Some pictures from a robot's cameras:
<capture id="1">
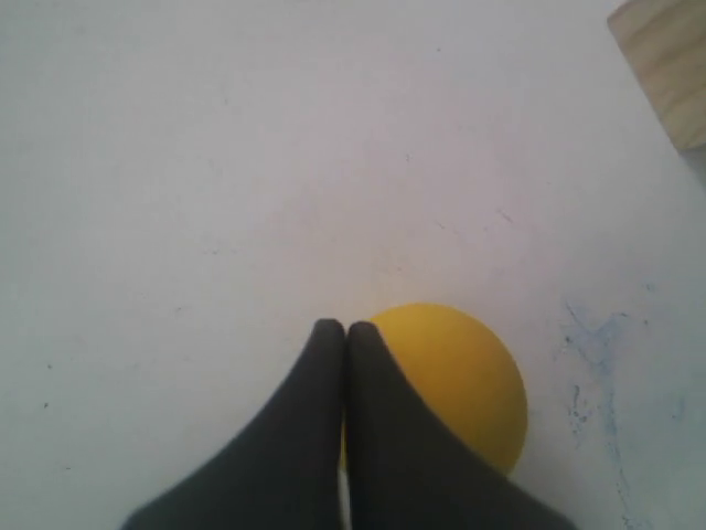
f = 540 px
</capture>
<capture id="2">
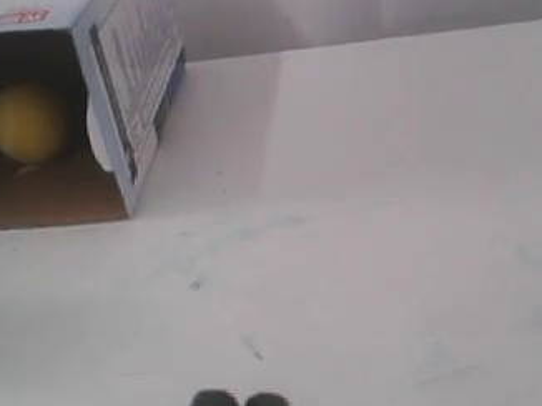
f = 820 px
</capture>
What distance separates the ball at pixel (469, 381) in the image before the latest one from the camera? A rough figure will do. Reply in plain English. Depth: 6 in.
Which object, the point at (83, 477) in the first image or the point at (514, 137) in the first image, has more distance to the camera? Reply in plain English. The farther one is the point at (514, 137) in the first image.
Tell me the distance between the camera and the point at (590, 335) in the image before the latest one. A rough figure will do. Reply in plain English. The depth is 8 in.
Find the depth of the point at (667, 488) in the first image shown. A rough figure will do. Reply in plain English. Roughly 8 in.
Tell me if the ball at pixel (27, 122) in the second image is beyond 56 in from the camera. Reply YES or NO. NO.
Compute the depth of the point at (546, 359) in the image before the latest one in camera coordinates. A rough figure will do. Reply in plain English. Around 8 in.
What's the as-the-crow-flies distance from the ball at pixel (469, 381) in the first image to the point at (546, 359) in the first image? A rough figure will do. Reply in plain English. Best guess: 3 in.
